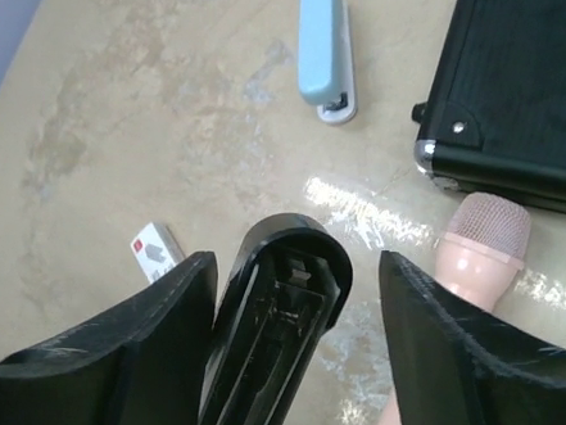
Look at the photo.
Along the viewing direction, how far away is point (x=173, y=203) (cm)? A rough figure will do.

44

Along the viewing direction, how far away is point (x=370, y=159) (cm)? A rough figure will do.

36

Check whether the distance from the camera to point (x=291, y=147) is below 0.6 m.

Yep.

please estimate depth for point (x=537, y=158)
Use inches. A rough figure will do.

10

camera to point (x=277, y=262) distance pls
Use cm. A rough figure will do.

13

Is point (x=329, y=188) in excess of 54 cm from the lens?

Nope.

